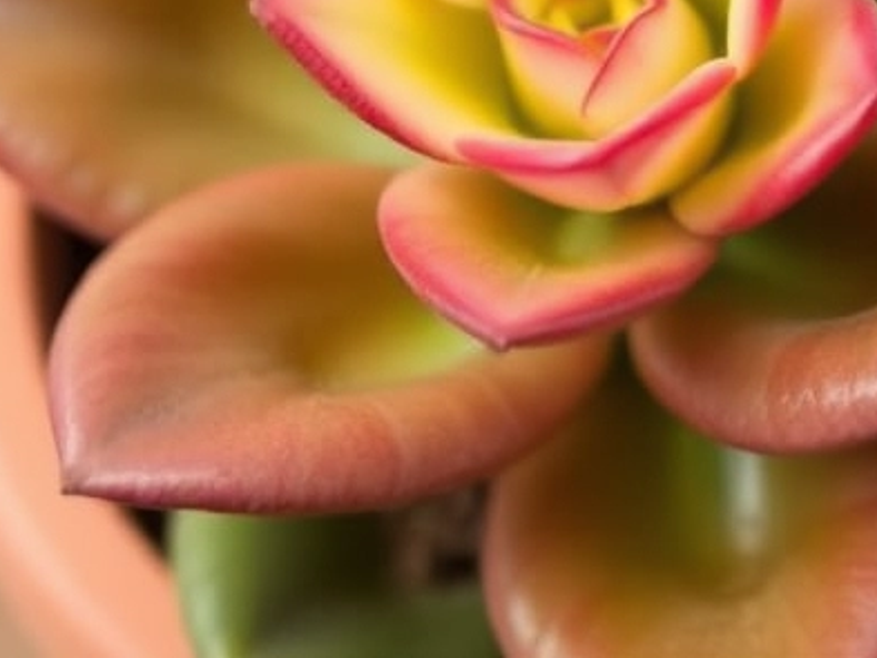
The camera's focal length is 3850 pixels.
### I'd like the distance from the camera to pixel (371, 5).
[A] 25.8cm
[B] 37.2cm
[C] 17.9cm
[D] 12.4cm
[A] 25.8cm

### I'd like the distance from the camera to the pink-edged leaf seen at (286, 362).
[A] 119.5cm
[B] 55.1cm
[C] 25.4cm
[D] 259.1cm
[C] 25.4cm

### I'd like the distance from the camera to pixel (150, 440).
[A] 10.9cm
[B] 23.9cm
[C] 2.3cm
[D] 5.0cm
[B] 23.9cm

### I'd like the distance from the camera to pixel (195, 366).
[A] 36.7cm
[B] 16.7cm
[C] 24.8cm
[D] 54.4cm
[C] 24.8cm

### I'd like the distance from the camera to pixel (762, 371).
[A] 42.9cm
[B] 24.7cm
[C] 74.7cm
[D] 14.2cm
[B] 24.7cm

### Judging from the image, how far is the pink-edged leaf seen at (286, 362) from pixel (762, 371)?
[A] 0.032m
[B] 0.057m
[A] 0.032m

